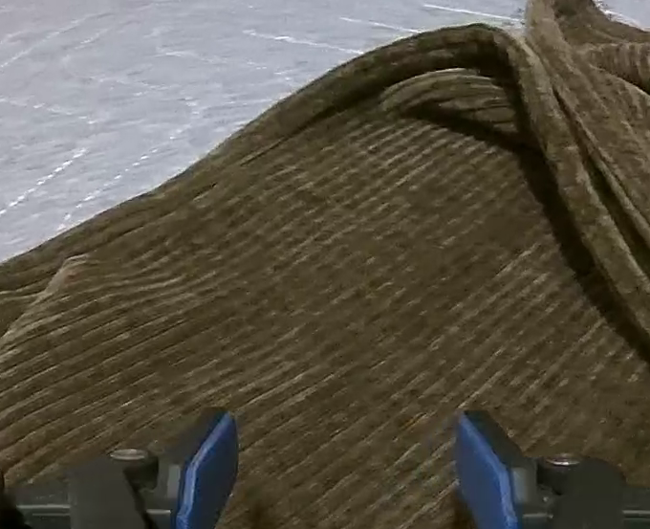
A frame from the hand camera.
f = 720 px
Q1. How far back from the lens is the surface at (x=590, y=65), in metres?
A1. 0.266 metres

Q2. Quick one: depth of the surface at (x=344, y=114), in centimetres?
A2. 31.5 centimetres

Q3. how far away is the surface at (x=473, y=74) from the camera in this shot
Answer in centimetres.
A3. 29.8 centimetres

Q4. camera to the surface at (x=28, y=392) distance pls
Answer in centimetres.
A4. 21.8 centimetres

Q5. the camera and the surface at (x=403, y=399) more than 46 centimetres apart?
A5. No

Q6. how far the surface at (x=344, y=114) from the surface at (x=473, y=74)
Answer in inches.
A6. 2.4 inches

